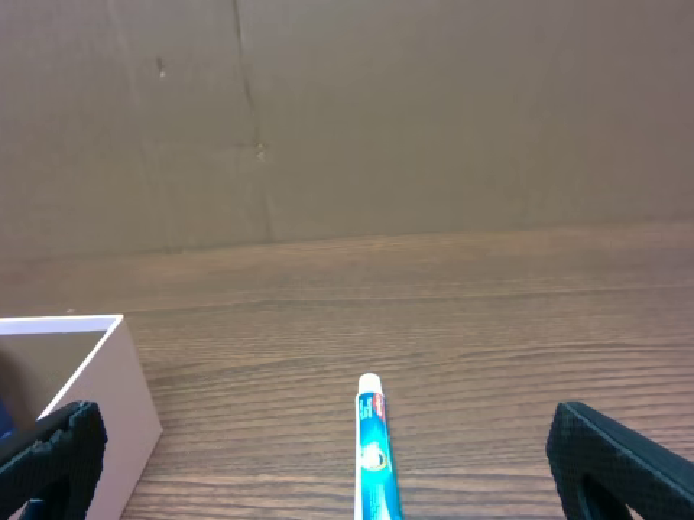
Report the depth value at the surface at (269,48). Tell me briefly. About 20.9 inches from the camera.
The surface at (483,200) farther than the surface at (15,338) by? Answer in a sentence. I'd say 12.1 inches.
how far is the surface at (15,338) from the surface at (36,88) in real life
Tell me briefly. Estimated: 15.1 inches.
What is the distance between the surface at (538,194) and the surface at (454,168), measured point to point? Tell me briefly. roughly 4.5 inches
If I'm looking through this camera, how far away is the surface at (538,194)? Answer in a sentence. That's 24.1 inches.
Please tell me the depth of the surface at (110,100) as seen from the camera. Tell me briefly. Around 21.7 inches.
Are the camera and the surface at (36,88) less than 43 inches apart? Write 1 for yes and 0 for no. 1
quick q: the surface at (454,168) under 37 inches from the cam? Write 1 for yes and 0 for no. 1
